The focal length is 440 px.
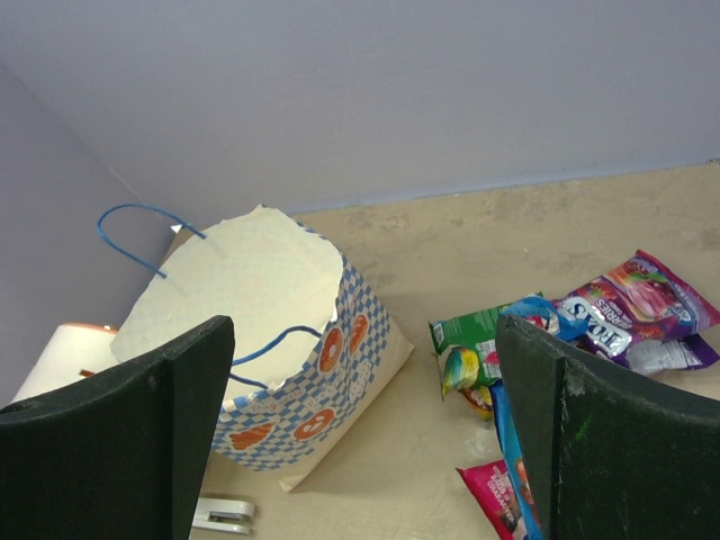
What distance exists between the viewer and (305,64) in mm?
685

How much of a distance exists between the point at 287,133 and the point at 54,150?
0.482 meters

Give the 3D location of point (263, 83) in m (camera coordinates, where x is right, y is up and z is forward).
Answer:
(-0.172, 0.319, 0.728)

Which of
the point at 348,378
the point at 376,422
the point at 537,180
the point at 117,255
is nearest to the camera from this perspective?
the point at 348,378

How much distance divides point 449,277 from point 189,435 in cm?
64.3

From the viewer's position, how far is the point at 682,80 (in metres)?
0.598

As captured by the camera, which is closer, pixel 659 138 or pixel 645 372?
pixel 645 372

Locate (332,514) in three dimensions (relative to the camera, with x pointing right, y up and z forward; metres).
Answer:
(-0.047, -0.316, 0.581)

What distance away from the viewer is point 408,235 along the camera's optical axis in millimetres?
812

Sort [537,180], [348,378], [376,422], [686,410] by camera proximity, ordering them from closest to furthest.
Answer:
[686,410]
[348,378]
[376,422]
[537,180]

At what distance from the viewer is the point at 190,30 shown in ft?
2.213

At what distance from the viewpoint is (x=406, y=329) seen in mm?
701

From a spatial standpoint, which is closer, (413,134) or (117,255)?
(413,134)

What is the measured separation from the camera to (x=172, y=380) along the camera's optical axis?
0.338ft

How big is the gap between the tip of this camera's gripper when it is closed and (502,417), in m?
0.352

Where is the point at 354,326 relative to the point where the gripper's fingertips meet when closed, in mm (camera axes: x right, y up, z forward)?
(-13, -40, 335)

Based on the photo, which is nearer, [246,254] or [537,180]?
[246,254]

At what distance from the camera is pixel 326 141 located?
80.2 cm

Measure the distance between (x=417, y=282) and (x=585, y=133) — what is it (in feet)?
1.164

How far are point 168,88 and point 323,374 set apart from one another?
0.623 m

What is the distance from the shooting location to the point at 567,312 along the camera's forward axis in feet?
1.821

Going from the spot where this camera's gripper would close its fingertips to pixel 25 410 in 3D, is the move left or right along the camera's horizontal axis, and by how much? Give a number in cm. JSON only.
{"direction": "left", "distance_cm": 5.5}

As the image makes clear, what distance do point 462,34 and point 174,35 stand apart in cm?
44.3

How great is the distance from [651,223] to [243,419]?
628 mm

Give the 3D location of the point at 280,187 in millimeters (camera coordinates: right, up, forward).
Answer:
(-182, 186, 925)

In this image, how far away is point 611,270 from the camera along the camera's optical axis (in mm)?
576

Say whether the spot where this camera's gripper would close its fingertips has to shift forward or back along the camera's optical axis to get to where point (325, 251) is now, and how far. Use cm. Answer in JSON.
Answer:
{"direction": "forward", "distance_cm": 32.2}
